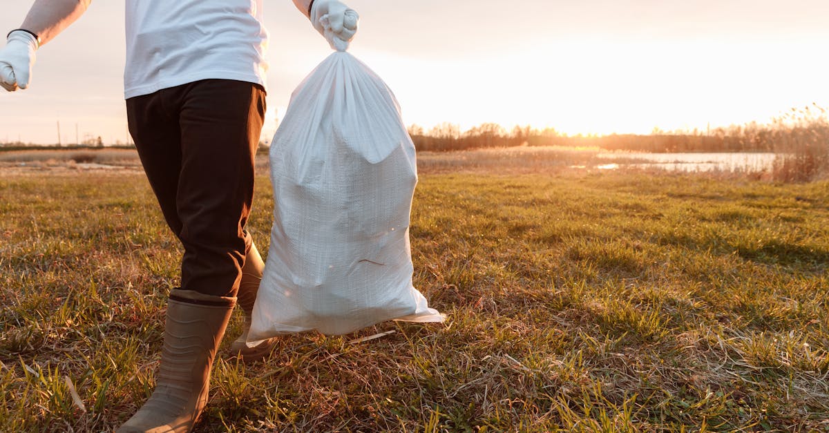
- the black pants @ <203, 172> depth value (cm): 129.3
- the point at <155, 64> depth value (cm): 132.9
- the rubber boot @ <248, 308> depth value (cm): 172.6
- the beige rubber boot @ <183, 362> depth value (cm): 133.6
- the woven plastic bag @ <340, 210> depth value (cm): 140.0
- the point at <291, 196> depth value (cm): 142.9
